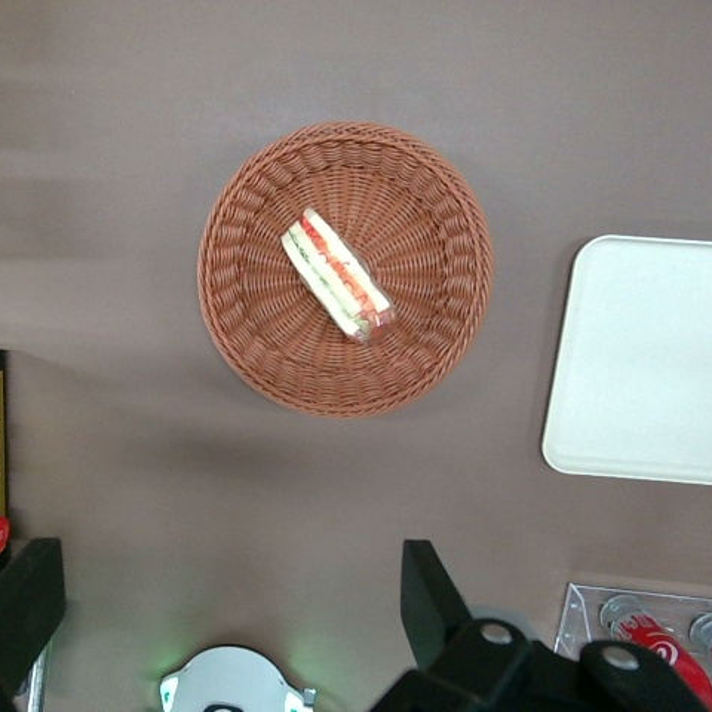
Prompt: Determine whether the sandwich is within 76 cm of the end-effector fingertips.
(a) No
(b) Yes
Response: (b) Yes

